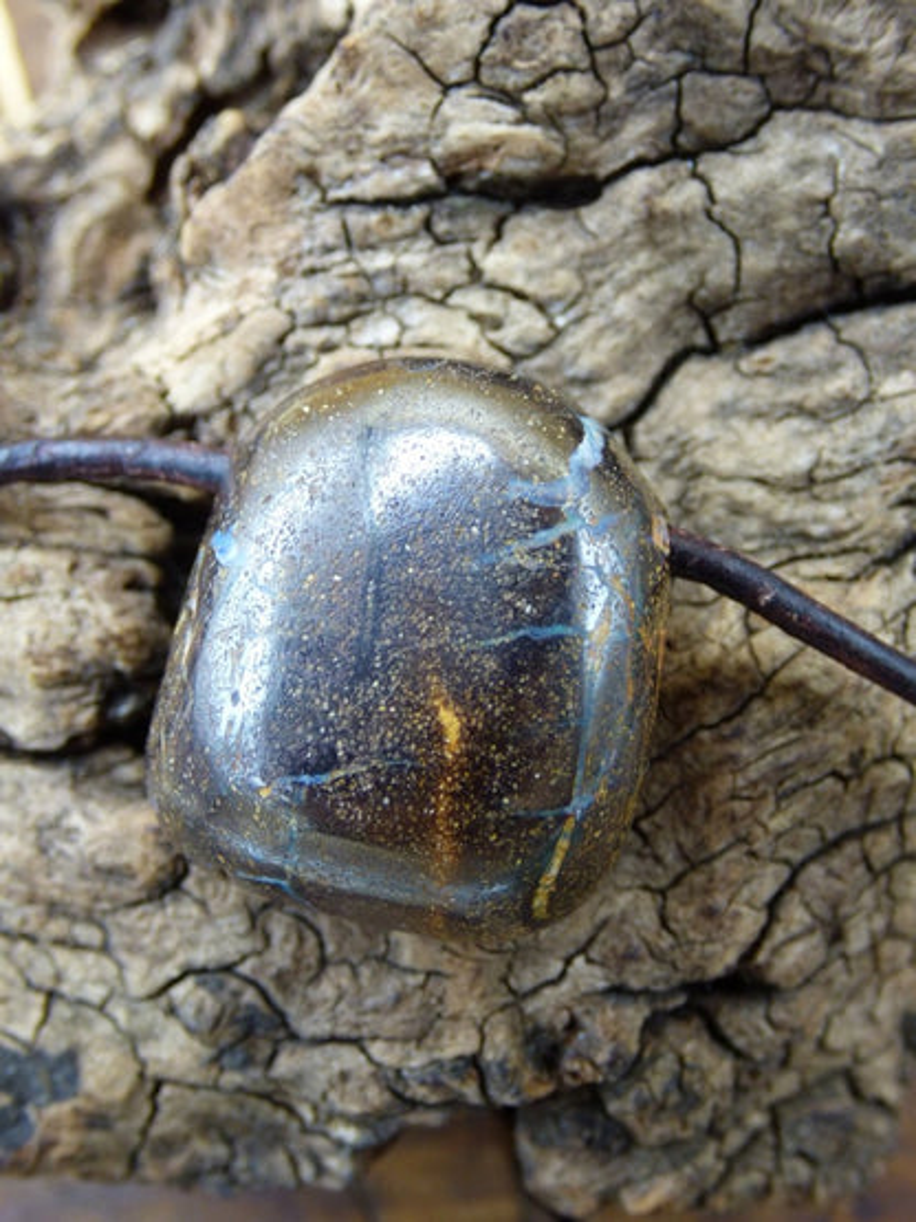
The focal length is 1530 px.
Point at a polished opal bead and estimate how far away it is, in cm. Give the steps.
Location: (419, 655)
Edge pixels: (349, 914), (489, 373)
Span in the image = √((489 - 349)² + (914 - 373)²) = 559 px
True span ≈ 2.1 cm
Depth = focal length × true span / span in the image = 1530 × 2.1 / 559 = 5.7 cm
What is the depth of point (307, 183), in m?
0.073
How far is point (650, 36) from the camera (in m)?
0.068
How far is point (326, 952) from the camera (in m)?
0.071
